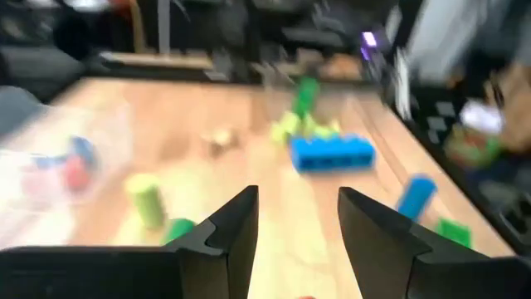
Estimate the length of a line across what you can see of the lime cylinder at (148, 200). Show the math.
Real span ≈ 2.8 cm
Edges: (134, 203), (160, 198)
Apparent span = √((160 − 134)² + (203 − 198)²) = 26 px
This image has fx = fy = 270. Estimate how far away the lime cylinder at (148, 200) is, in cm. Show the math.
Depth = focal length × real span / apparent span = 270 × 2.8 / 26 = 29.1 cm
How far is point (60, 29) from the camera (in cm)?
195.4
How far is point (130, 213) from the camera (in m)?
0.33
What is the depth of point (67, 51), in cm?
204.4
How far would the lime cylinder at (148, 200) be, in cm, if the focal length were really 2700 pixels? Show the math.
Depth = focal length × real span / apparent span = 2700 × 2.8 / 26 = 290.8 cm
